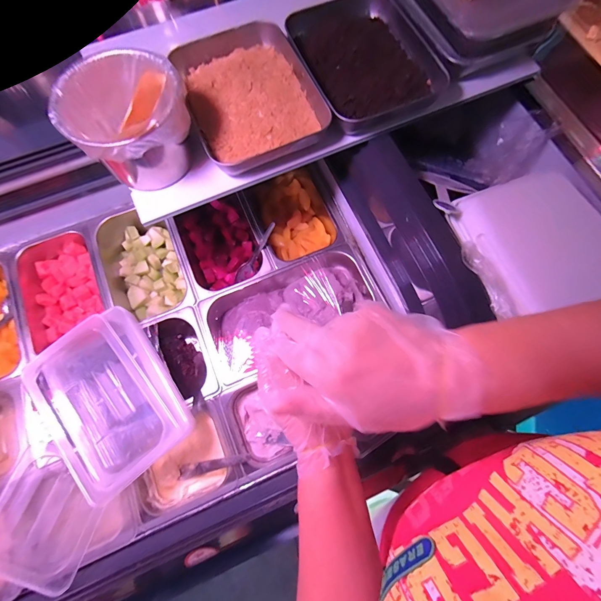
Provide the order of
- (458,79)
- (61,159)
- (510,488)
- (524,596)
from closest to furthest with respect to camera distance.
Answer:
(524,596) → (510,488) → (458,79) → (61,159)

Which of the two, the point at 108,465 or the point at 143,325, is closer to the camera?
the point at 108,465

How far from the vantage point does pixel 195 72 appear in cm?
53.4

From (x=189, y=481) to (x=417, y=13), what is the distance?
2.910 feet

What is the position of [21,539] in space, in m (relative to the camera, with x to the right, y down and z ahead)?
(-0.440, 0.377, 0.492)

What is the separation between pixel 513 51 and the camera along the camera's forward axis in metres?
0.518

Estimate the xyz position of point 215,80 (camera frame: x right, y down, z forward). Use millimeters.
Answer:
(-144, -372, 525)

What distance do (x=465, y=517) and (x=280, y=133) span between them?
0.524 m

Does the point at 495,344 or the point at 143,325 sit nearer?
the point at 495,344

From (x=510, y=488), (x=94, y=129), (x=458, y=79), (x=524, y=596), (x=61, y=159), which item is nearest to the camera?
(x=524, y=596)

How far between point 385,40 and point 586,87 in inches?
27.34

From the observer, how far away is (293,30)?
1.733ft

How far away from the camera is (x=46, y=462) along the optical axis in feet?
1.725

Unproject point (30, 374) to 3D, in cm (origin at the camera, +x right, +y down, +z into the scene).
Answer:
(-45.6, 12.5, 52.6)

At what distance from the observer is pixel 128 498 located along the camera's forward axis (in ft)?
1.681

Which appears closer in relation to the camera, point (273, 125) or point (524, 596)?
point (524, 596)

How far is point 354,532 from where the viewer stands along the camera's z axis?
27.9cm

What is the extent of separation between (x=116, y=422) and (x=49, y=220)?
1.617 ft

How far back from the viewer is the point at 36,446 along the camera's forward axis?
537mm

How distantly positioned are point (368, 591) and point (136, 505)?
1.371 feet

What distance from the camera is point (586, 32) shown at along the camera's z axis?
80.7 cm

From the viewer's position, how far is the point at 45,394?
1.694 feet

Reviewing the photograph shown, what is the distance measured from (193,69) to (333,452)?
626mm
